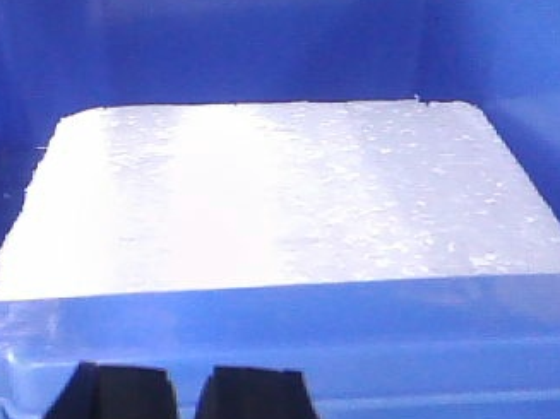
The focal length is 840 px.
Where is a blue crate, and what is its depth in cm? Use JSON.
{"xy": [351, 363], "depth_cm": 15.1}
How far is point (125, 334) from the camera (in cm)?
15.1
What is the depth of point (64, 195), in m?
0.407
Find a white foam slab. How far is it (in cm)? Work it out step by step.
Pixel: (285, 190)
Endpoints: (23, 206), (529, 181)
Span in the image = √((529 - 23)² + (206 - 181)²) = 507 px
Physical span ≈ 23.7 cm
Depth = focal length × physical span / span in the image = 840 × 23.7 / 507 = 39.3 cm
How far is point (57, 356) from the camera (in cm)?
14.8
